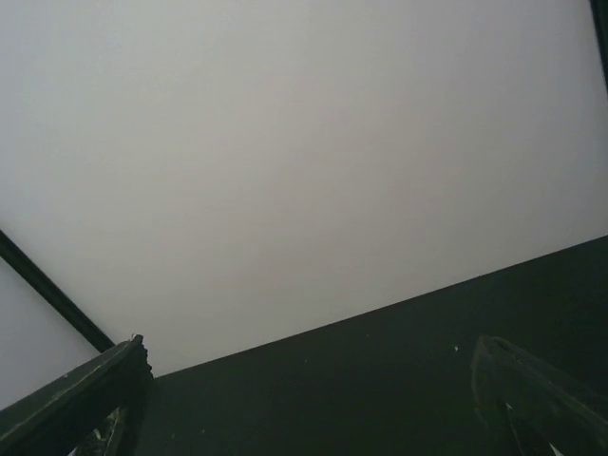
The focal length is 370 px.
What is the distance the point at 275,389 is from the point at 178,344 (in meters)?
0.363

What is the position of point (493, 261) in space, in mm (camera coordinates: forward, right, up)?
(713, 373, -63)

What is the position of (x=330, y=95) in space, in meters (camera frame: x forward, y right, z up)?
(0.600, 0.048, 0.216)

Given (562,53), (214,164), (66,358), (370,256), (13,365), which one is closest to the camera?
(562,53)

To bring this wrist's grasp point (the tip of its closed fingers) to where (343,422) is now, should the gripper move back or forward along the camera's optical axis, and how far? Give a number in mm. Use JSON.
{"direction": "forward", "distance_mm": 496}

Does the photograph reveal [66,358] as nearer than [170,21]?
No

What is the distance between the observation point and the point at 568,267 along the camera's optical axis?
0.615 m

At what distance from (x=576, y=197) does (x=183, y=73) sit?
0.696 m

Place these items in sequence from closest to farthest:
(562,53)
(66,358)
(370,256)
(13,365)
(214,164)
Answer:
(562,53), (214,164), (370,256), (13,365), (66,358)

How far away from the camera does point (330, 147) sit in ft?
2.114

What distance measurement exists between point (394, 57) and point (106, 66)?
476mm

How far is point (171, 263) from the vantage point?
82.9 centimetres

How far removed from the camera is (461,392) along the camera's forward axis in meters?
0.531

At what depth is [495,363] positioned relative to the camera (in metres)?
0.082

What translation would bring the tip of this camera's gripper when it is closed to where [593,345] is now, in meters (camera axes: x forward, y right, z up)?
(0.397, 0.390, -0.123)

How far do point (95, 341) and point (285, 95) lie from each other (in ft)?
2.662

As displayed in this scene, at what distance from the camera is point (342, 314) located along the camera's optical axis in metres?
0.834

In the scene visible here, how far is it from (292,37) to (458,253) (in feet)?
1.601

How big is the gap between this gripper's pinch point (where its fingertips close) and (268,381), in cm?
72.6

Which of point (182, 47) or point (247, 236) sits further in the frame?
point (247, 236)

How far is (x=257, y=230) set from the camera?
75.2 centimetres

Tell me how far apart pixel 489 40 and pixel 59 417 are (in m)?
0.642

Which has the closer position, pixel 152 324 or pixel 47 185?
pixel 47 185

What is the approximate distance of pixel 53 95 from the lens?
66.5 cm

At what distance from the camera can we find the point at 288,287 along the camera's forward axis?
81.7 centimetres

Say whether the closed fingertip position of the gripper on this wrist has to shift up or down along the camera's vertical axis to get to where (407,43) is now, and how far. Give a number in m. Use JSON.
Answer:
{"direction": "up", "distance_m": 0.309}

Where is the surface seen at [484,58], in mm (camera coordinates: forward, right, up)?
(543, 273, 252)
